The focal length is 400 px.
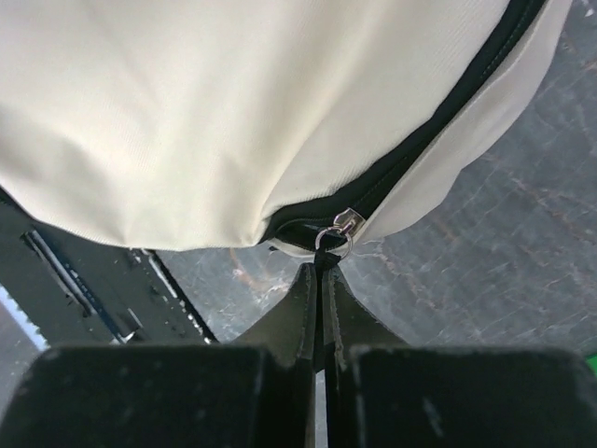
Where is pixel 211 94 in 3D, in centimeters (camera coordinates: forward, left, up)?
(19.6, 4.1, 6.2)

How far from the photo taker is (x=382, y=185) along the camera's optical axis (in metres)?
0.151

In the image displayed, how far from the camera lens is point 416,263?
0.801 feet

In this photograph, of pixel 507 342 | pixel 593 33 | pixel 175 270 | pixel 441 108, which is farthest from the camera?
pixel 175 270

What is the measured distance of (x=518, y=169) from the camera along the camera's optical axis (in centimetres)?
21.8

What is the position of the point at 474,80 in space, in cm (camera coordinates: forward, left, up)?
(14.5, -6.5, 5.3)

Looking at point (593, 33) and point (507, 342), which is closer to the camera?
point (593, 33)

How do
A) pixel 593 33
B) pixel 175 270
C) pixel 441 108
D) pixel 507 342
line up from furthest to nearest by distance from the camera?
pixel 175 270, pixel 507 342, pixel 593 33, pixel 441 108

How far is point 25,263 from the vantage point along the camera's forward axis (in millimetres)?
297

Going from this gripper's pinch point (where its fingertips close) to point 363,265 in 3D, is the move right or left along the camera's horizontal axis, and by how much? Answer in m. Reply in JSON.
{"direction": "right", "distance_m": 0.032}

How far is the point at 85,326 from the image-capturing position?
0.992 ft

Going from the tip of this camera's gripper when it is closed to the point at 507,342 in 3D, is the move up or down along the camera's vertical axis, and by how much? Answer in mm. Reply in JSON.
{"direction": "down", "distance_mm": 57}

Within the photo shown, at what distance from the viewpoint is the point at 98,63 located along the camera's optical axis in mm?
202

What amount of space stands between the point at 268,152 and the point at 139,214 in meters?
0.077

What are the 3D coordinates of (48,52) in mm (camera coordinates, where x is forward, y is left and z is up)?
(204, 122, 84)

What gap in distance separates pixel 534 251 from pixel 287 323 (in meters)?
0.198

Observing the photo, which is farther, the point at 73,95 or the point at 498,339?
the point at 498,339

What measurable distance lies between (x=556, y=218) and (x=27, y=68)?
0.292 meters

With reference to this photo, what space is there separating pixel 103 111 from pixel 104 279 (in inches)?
5.20

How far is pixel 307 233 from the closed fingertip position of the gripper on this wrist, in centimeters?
1.6

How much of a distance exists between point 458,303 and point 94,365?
0.800ft

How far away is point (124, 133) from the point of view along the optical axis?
209 millimetres

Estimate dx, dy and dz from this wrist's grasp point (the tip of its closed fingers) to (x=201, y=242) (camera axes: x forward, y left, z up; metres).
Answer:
(0.061, 0.058, 0.008)

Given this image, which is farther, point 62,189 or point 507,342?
point 507,342

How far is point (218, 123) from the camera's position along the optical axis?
0.197 metres

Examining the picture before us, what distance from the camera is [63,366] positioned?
3.5 centimetres

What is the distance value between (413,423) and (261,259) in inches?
9.32
